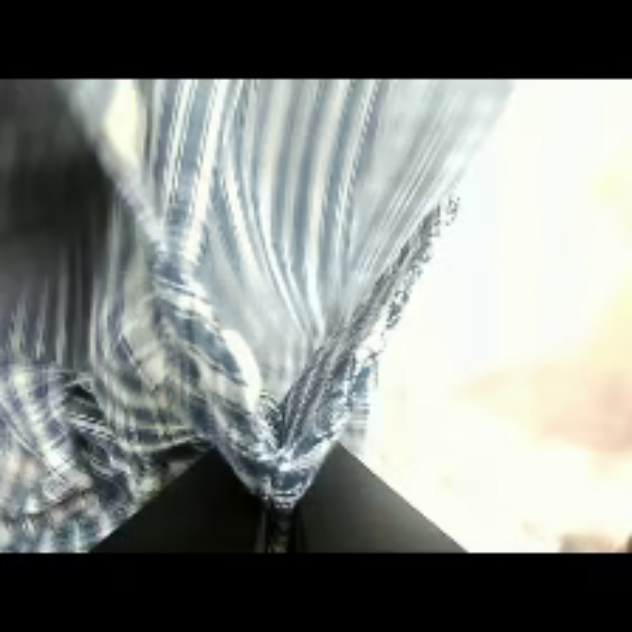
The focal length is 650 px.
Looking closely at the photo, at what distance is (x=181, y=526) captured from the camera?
99 millimetres

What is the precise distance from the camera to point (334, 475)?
0.12m

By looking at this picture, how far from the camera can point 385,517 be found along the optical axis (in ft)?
0.33

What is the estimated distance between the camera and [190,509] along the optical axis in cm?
9.9

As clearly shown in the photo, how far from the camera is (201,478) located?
11.1 centimetres

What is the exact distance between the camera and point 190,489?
0.348ft

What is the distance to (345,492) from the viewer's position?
0.352 ft
